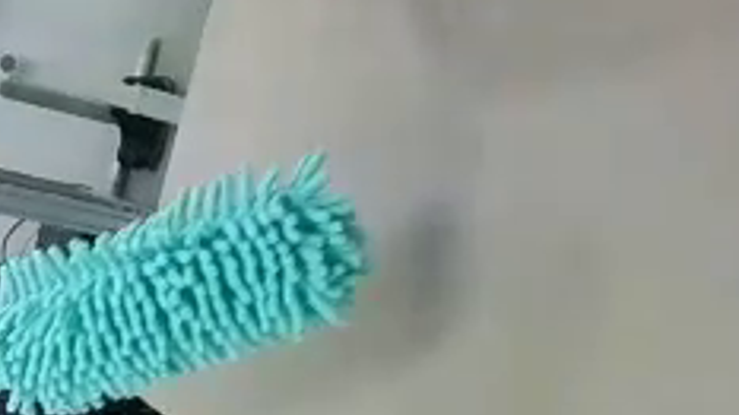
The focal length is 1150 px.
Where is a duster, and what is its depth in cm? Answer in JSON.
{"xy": [166, 289], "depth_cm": 66.9}
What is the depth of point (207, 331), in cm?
67.1
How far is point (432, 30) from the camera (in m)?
0.762
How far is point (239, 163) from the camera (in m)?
0.943
